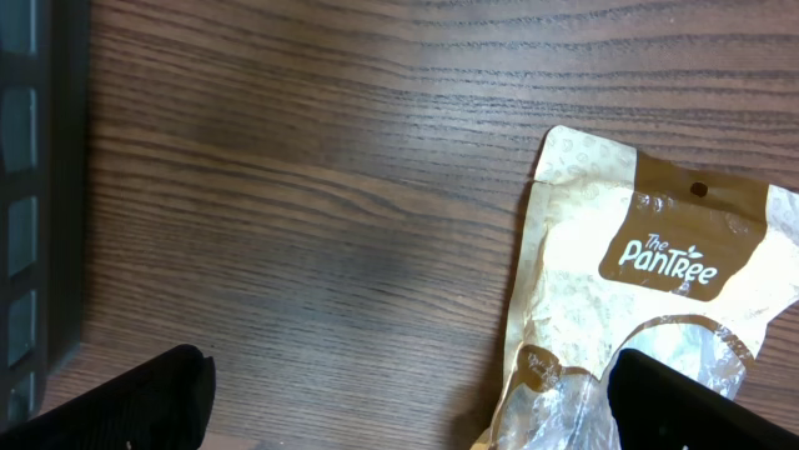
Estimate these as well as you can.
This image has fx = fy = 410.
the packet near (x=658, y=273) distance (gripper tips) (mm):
161
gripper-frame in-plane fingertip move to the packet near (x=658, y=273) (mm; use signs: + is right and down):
126, 34
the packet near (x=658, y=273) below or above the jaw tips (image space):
above
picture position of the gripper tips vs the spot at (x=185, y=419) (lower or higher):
higher
